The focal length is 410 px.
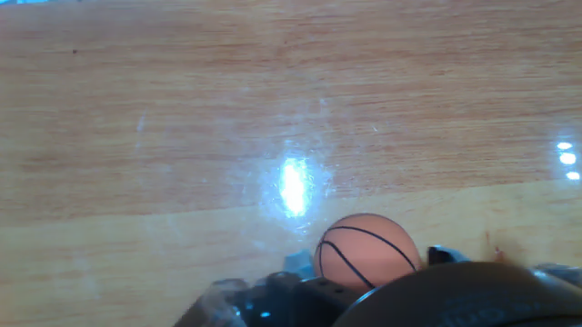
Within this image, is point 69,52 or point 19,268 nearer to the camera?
point 19,268

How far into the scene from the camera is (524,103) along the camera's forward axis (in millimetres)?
288

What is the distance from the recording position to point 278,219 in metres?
0.276

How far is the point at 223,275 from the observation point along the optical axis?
269mm

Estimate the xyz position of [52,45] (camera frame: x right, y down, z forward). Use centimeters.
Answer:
(-17.8, -8.8, 30.0)

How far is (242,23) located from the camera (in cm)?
30.2

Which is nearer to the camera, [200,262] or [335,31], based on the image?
[200,262]

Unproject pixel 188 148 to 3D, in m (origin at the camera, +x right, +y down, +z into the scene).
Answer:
(-0.075, -0.012, 0.286)

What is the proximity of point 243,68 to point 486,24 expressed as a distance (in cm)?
17.9

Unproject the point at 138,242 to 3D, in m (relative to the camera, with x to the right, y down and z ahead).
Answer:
(-0.105, 0.051, 0.274)

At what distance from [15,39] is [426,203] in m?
0.316

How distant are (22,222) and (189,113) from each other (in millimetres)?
133

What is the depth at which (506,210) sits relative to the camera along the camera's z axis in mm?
274

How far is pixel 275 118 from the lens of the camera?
0.289m

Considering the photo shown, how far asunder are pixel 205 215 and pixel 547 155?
23.5cm

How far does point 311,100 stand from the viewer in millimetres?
291

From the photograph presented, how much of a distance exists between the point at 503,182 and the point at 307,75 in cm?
15.2

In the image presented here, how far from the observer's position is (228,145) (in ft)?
0.937

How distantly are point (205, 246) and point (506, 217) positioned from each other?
200mm

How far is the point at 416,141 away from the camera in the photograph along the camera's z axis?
0.933ft
